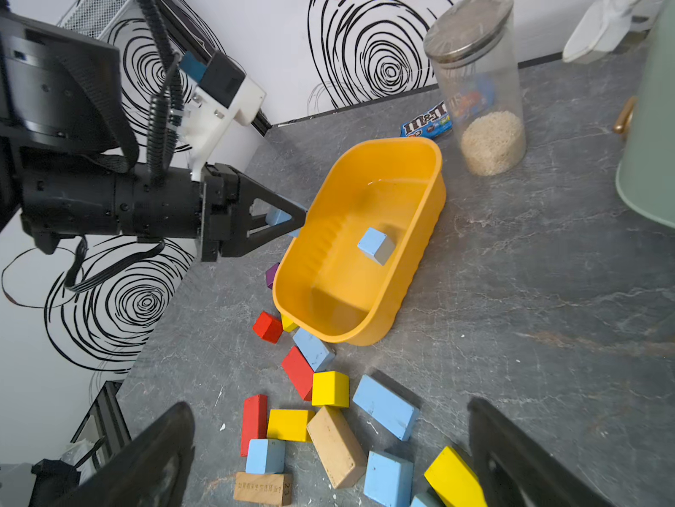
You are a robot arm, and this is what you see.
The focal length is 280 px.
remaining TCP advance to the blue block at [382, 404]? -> 12.2 cm
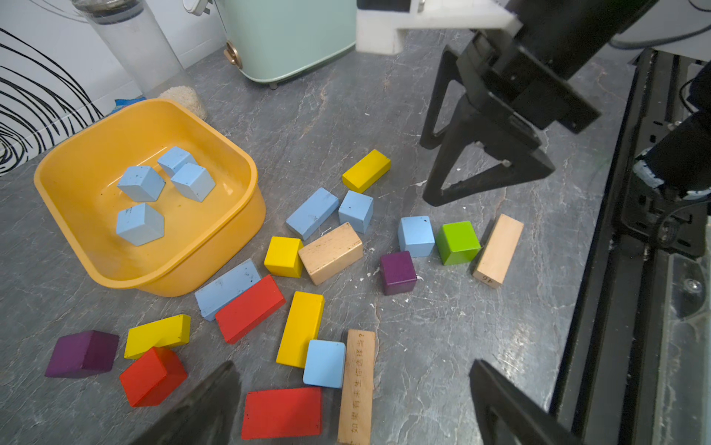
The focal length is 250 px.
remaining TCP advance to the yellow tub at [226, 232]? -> 14.8 cm
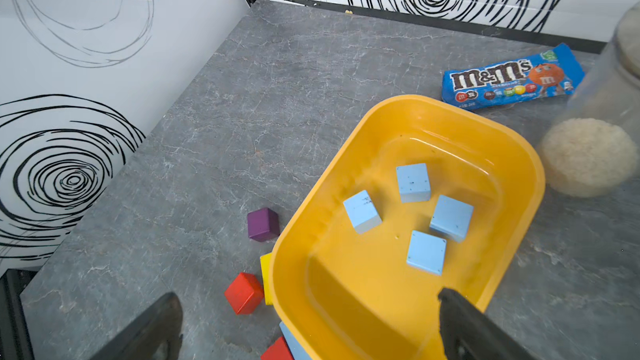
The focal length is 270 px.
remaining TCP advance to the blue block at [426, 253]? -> 11.7 cm
